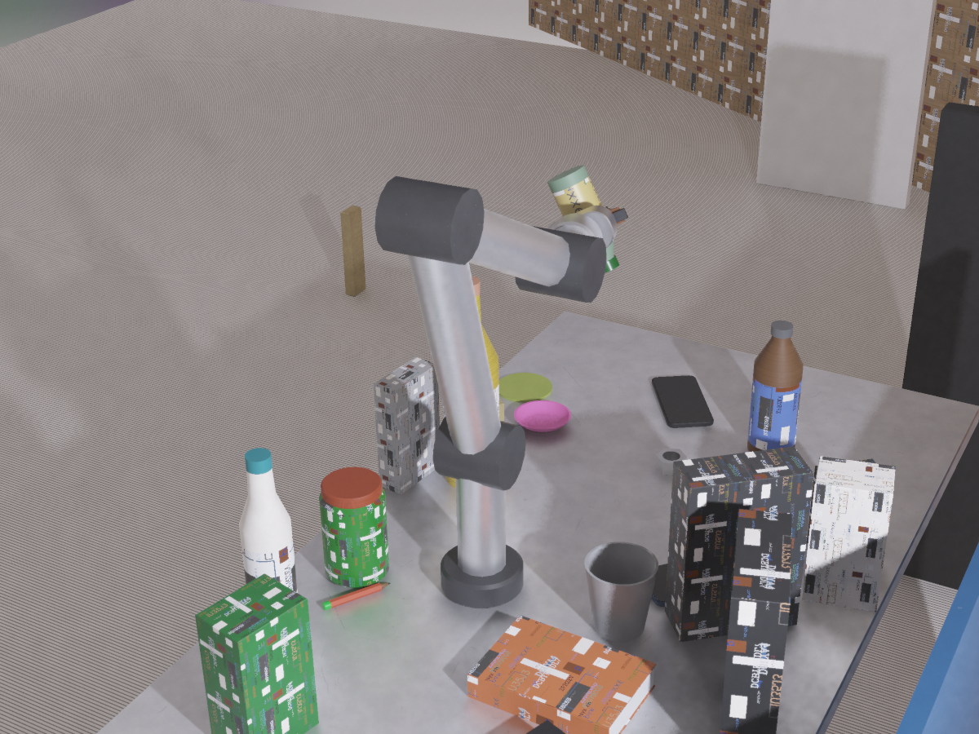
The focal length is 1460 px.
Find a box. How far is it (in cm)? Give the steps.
Position in the image: (259, 661)
Edge pixels: (201, 661), (312, 651)
Size in the image = sqrt((312 - 201)^2 + (661 - 651)^2) = 111 px
Real size: about 11.5 cm
Distance from the camera = focal length * real size / size in the image = 1460 * 11.5 / 111 = 151.3 cm
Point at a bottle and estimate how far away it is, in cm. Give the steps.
Position in the image: (775, 391)
Edge pixels: (752, 384), (800, 389)
Size in the image = sqrt((800 - 752)^2 + (389 - 384)^2) = 48 px
Real size: about 6.7 cm
Distance from the camera = focal length * real size / size in the image = 1460 * 6.7 / 48 = 203.8 cm
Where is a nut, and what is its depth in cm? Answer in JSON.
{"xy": [667, 459], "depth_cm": 205.7}
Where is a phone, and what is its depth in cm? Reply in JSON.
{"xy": [682, 401], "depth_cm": 219.5}
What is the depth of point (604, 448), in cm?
209.9
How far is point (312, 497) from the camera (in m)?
3.44
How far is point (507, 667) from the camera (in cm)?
163.5
